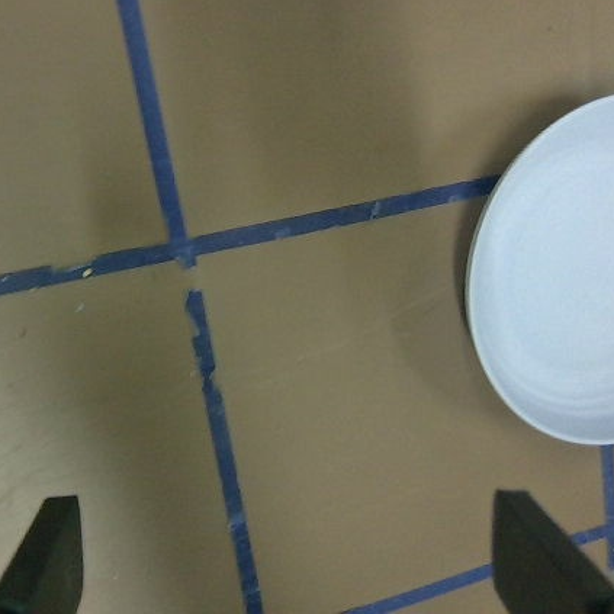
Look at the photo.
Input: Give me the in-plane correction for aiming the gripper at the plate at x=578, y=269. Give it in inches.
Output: right: 7.4, up: 1.2
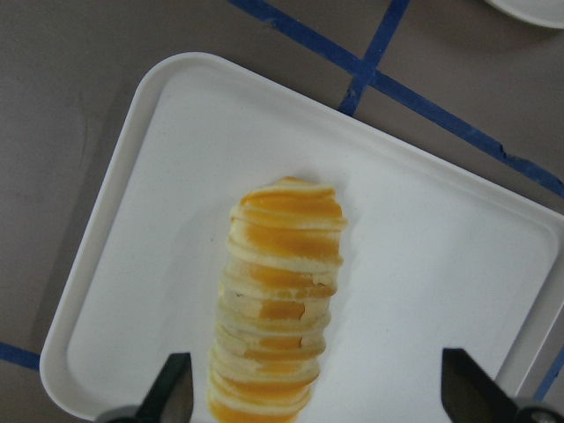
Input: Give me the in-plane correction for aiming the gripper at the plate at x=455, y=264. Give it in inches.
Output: right: 4.0, up: 0.4
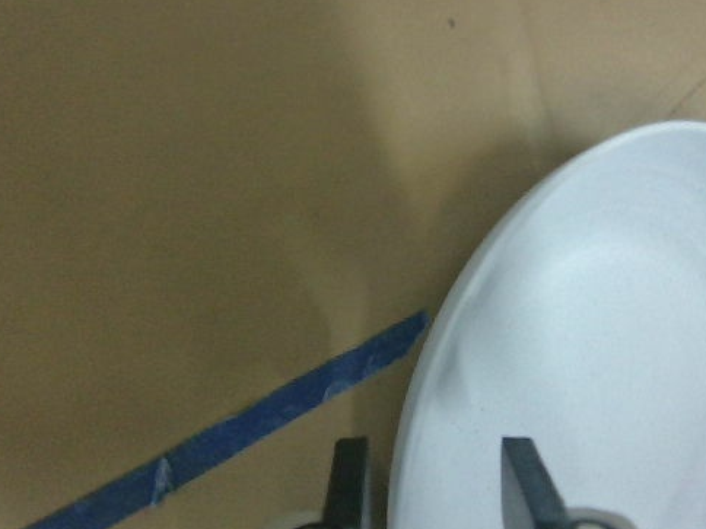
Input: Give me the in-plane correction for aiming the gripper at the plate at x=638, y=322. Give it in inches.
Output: right: 2.9, up: 0.8
